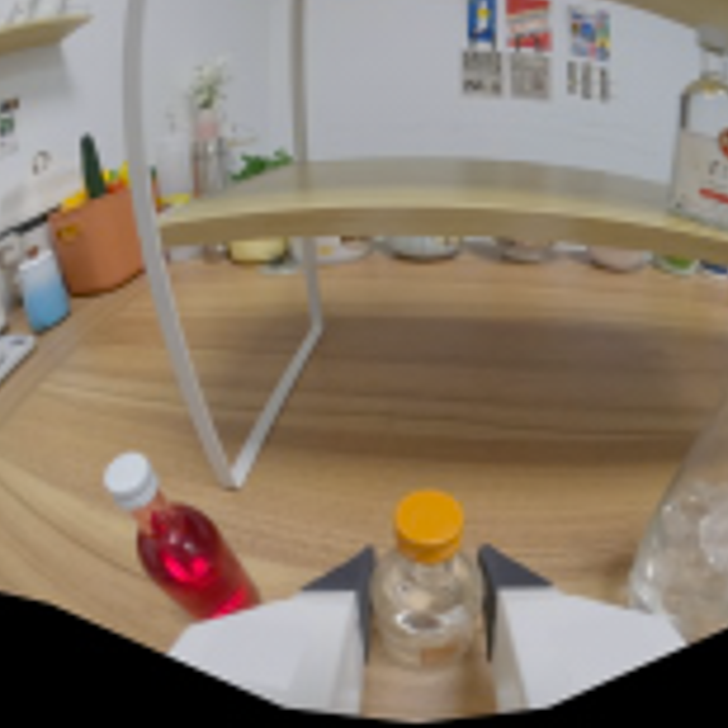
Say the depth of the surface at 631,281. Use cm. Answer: 47.2 cm.
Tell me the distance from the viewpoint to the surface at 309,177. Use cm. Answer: 21.6 cm.
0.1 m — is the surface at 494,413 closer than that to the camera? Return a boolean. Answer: False
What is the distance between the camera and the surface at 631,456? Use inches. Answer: 8.8 in.
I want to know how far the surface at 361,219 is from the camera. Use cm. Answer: 13.3 cm.
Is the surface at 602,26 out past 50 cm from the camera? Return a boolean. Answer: True
